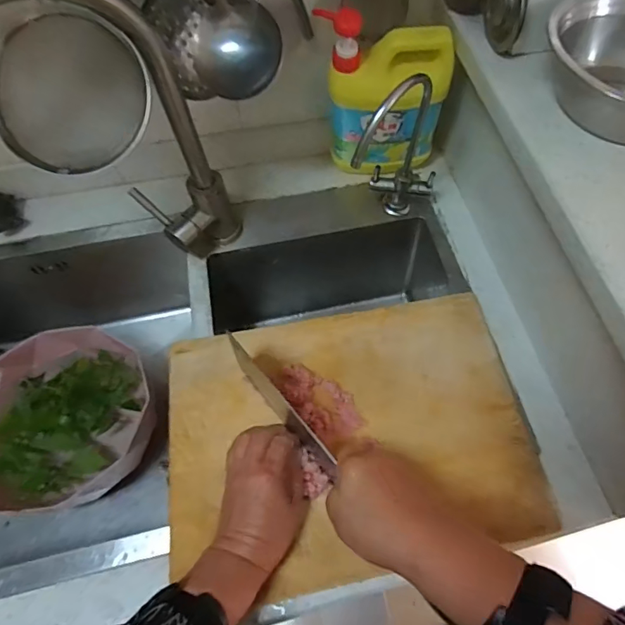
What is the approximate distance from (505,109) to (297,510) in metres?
0.431

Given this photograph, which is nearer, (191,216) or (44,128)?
(44,128)

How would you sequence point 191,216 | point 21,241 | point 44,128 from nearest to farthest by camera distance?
point 44,128 → point 191,216 → point 21,241

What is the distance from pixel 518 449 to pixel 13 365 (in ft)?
2.241

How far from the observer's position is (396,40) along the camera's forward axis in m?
0.509

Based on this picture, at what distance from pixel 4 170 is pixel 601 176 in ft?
2.397

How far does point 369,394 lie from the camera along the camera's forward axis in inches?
20.57

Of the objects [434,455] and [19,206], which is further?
[19,206]

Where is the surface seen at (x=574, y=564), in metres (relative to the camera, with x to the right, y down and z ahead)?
(0.891, 0.851, 1.538)

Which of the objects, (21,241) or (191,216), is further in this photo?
(21,241)

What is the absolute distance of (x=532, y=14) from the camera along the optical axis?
16.73 inches

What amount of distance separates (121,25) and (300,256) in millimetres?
423

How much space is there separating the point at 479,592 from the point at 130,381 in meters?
0.586

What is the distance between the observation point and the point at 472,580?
0.961 ft

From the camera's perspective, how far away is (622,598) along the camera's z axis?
1467mm

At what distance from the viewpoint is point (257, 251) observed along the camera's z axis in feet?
2.266

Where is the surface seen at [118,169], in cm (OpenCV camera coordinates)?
(-27.7, -20.9, 70.8)

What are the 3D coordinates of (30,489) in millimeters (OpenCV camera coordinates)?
(-360, 226, 662)

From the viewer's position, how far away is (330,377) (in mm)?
538

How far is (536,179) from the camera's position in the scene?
1.292 feet

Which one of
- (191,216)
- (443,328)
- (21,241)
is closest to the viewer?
(443,328)

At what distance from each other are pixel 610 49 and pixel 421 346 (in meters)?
0.354

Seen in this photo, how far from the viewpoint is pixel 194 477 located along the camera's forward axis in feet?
1.613
